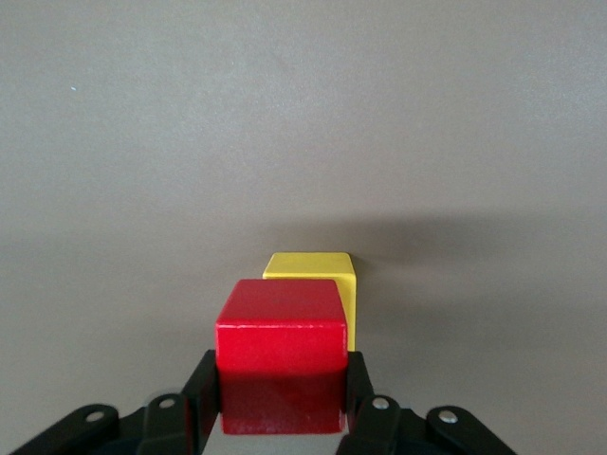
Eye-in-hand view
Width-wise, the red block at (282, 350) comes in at 50 mm.
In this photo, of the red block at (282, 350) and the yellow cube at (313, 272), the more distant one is the yellow cube.
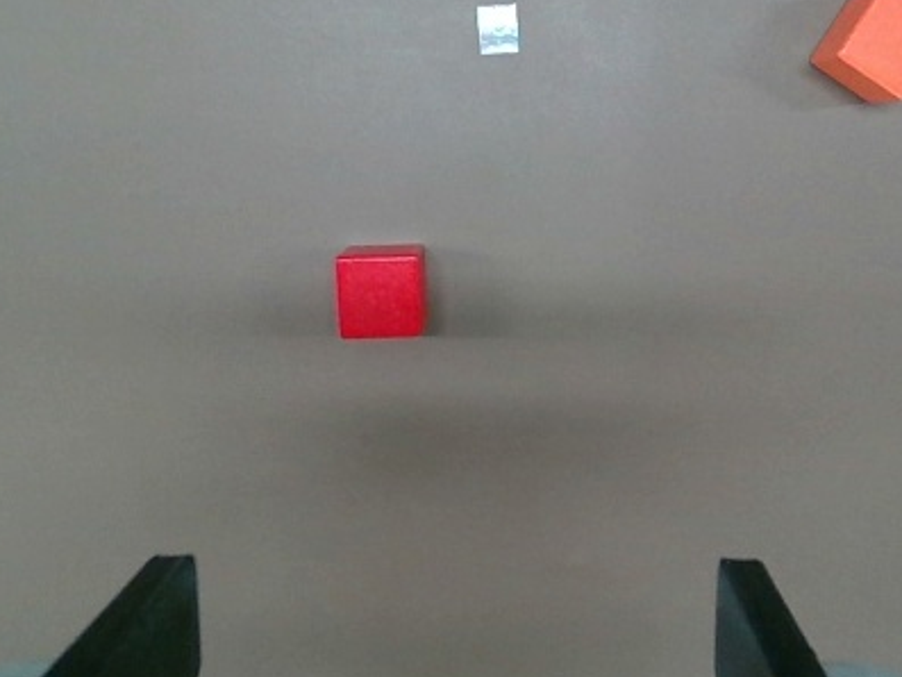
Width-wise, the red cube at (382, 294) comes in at 54 mm.
